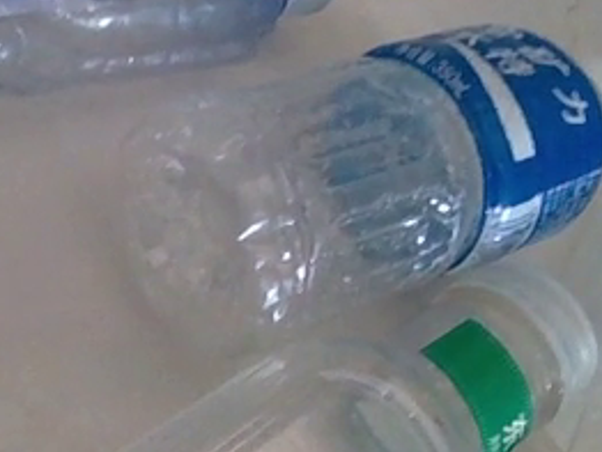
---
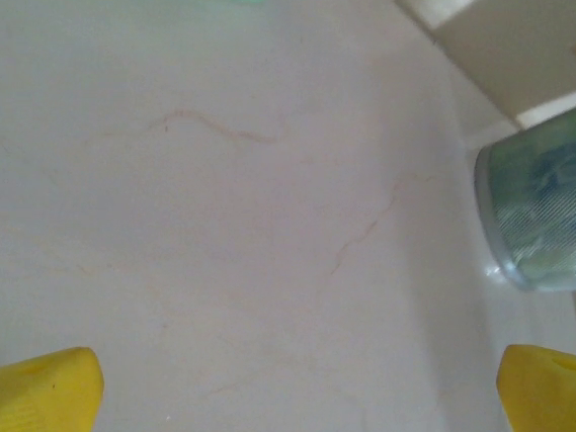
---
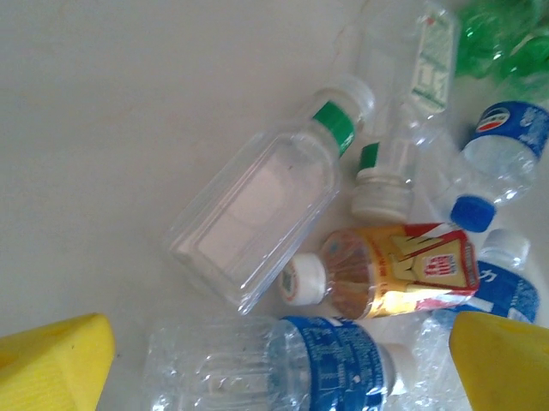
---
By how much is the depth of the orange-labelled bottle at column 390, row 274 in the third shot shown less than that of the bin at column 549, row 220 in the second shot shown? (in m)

0.238 metres.

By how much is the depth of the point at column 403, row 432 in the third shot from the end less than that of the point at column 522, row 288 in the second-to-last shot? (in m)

0.321 metres.

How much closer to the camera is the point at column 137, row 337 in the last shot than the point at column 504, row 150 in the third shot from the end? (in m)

0.037 metres.

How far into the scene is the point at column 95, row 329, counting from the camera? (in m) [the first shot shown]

0.226 metres.

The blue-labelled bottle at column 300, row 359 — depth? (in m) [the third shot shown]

0.173 metres.

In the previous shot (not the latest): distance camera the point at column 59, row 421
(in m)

0.080 metres.

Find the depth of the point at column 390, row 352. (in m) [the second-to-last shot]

0.320 metres.

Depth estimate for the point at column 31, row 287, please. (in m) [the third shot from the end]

0.222 metres.

